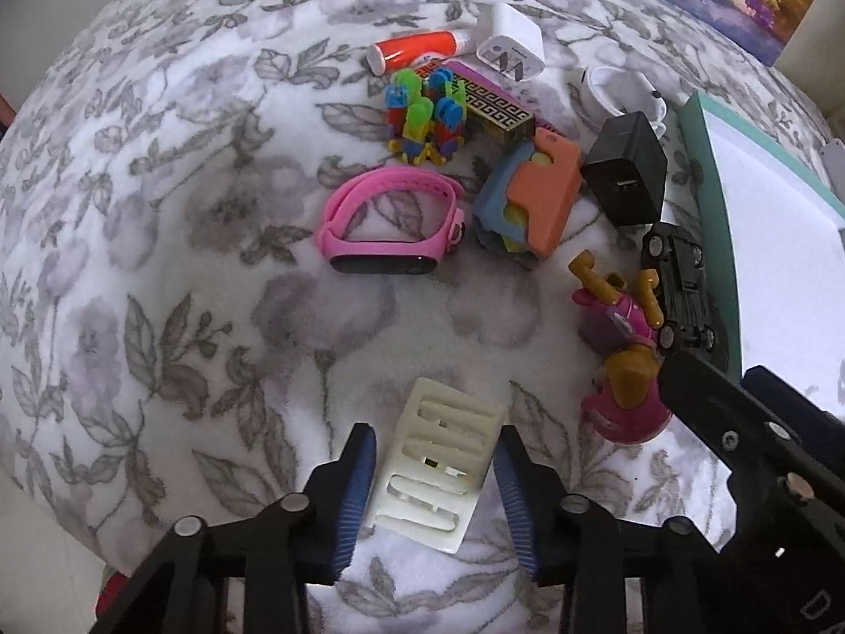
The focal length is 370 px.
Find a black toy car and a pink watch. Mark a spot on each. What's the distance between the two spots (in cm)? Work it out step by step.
Black toy car: pixel (669, 250), depth ≈ 14.5 cm
Pink watch: pixel (349, 256), depth ≈ 14.2 cm
Difference across the image ≈ 14.5 cm
Depth difference = 14.5 - 14.2 = 0.3 cm
Straight-line distance = √(difference across the image² + depth difference²) = √(14.5² + 0.3²) = 14.5 cm
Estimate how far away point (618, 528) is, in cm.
6.5
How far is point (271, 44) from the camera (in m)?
0.185
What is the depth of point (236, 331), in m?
0.151
